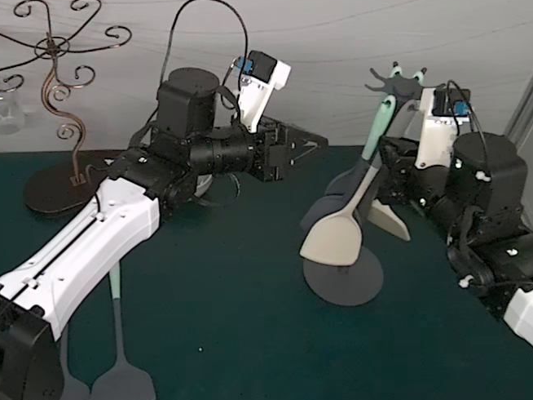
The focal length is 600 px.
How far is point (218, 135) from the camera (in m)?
0.70
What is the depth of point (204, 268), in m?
1.05
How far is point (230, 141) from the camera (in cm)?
70.3
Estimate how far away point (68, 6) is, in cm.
100.4
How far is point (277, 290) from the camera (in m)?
1.03
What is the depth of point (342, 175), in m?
0.95
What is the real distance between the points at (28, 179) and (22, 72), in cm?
31.2
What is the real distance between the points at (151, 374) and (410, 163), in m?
0.50
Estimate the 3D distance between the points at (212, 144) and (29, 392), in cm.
33.8
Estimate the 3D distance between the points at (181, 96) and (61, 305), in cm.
24.7
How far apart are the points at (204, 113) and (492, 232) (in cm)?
31.9
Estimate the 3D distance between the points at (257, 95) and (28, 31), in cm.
48.1
